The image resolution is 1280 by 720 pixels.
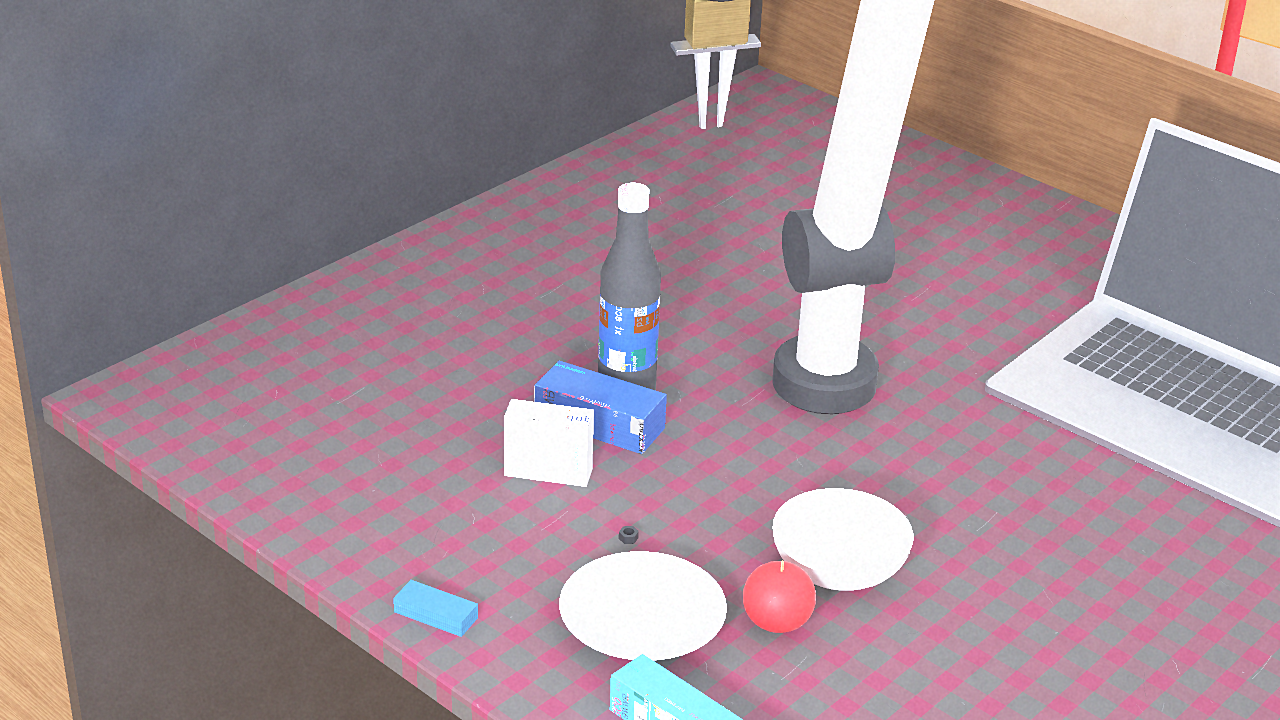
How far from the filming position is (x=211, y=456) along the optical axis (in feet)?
6.60

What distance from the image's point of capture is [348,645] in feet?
8.60

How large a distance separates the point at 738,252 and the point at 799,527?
1.724ft

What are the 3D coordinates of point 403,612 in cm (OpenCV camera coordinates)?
(-20.7, 22.1, 182.4)

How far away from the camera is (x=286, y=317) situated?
2222 mm

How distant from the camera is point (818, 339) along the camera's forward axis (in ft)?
6.83

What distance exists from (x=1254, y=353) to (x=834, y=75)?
74.0 centimetres

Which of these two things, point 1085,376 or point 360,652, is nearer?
point 1085,376

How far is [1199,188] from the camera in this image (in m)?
2.19

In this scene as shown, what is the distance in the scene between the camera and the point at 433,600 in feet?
5.97

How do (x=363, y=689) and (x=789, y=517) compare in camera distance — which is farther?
(x=363, y=689)

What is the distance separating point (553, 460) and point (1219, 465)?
651 mm

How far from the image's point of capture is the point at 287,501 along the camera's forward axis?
1956 mm

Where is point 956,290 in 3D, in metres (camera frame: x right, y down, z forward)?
(0.352, -0.077, 2.314)

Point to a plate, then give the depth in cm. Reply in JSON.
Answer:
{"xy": [642, 605], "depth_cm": 184.2}

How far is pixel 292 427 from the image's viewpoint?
2.06 metres

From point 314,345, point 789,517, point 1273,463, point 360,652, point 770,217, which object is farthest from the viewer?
point 360,652

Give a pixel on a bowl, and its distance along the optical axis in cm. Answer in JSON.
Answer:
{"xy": [843, 537], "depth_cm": 193.0}

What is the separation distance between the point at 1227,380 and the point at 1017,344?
0.721 feet
